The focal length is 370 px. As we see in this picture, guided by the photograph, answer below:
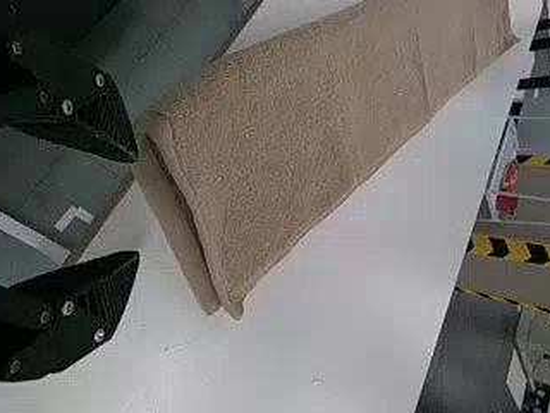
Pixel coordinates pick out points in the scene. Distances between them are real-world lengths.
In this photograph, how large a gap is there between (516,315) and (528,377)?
6.754ft

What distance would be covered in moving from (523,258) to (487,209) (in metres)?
0.36

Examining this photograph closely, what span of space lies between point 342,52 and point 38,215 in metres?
0.91

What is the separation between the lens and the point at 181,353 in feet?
0.88

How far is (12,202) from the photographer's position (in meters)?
0.89

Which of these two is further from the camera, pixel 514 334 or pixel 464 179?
pixel 514 334

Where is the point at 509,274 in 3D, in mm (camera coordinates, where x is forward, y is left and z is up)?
(2384, -1490, -431)

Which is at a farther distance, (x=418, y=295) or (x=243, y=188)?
(x=418, y=295)

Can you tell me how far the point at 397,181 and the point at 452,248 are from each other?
0.834 feet

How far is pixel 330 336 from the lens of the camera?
16.08 inches

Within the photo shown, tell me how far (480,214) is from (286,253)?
2.39 metres

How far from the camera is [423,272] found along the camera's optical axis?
57.7cm

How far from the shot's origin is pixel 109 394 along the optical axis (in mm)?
229

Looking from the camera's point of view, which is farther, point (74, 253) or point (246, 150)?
point (246, 150)

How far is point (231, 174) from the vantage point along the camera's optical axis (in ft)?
0.86

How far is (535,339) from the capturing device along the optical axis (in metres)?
5.96

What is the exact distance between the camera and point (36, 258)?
0.94 metres

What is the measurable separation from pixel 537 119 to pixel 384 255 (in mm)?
2674

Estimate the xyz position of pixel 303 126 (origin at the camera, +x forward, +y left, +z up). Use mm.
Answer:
(317, -24, 68)

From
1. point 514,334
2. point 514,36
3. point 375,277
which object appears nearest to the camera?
point 375,277

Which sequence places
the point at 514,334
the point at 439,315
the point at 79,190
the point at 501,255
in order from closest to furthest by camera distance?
the point at 439,315
the point at 79,190
the point at 501,255
the point at 514,334

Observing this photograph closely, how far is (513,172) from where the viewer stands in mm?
2156

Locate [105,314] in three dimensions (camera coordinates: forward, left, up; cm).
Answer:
(16.0, 7.4, -4.7)
